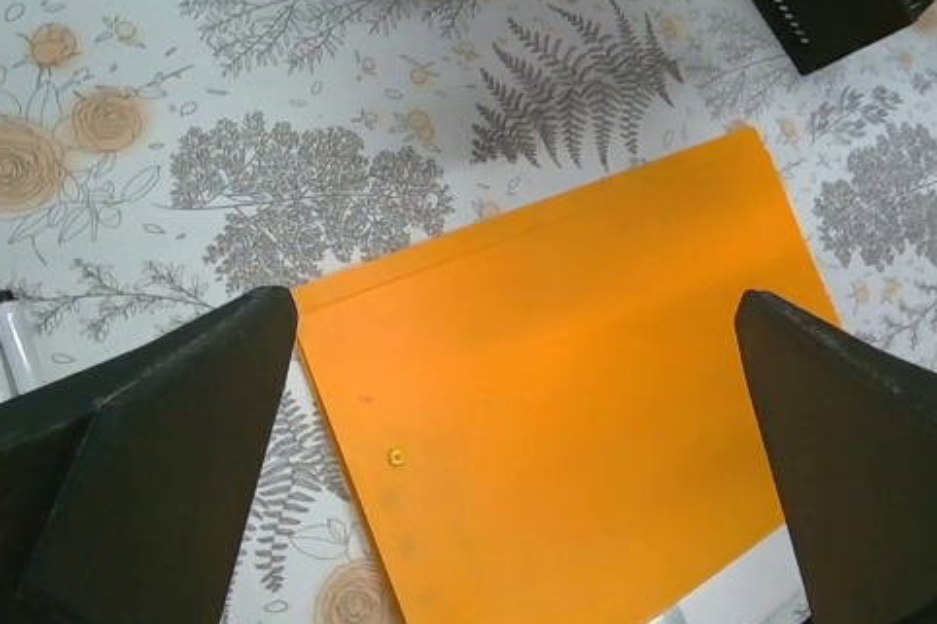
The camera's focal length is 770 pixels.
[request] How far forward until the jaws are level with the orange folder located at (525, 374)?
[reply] It's 3.9 in.
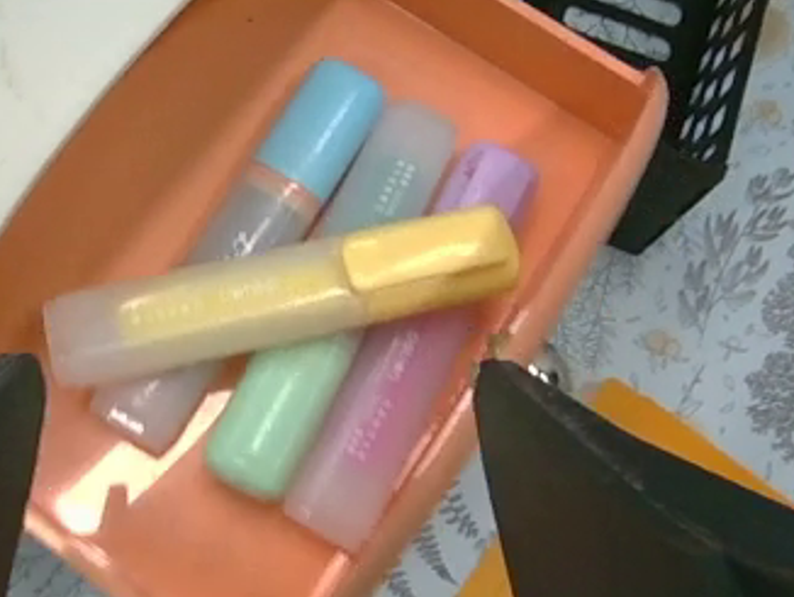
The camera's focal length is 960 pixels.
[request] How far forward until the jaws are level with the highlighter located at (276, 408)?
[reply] It's 1.6 in.
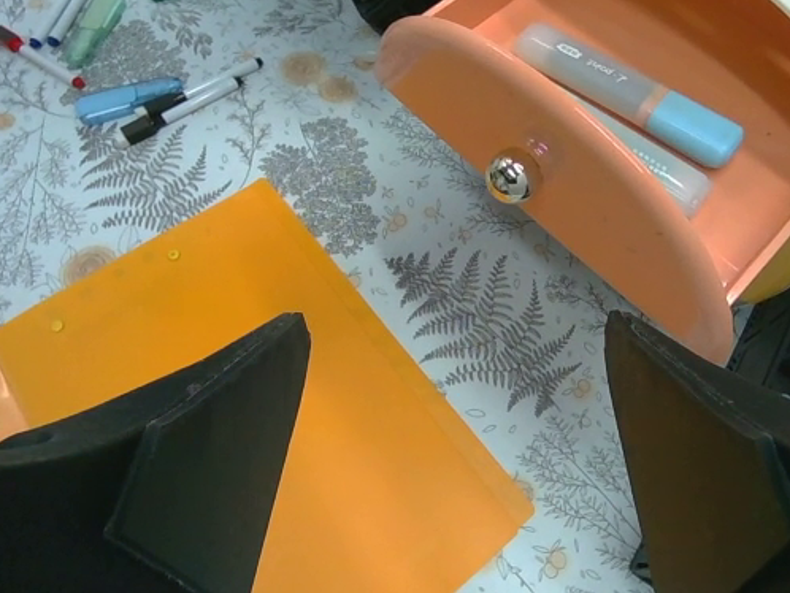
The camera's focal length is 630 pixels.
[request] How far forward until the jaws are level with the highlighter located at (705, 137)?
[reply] It's 5.3 in.
